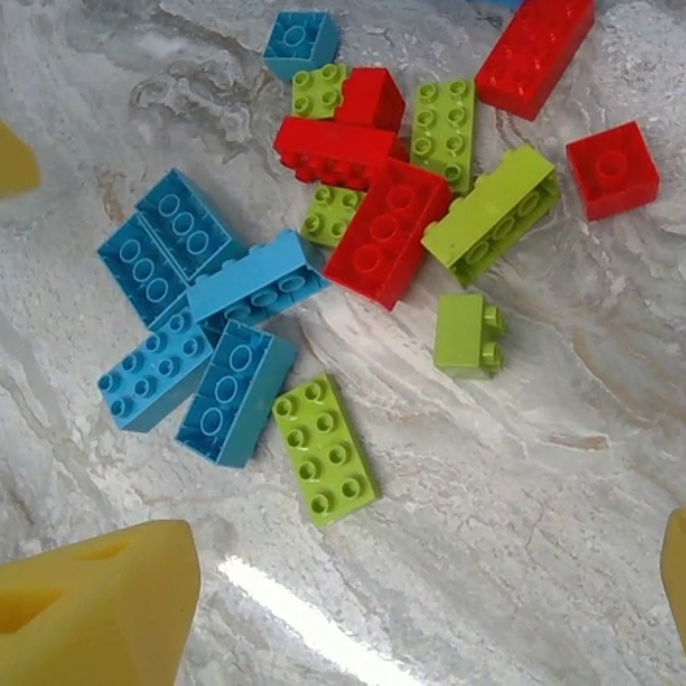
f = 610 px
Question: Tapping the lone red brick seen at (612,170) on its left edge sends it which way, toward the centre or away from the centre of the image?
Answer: away from the centre

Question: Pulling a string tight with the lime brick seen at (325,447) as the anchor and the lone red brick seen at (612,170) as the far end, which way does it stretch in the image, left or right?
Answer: right

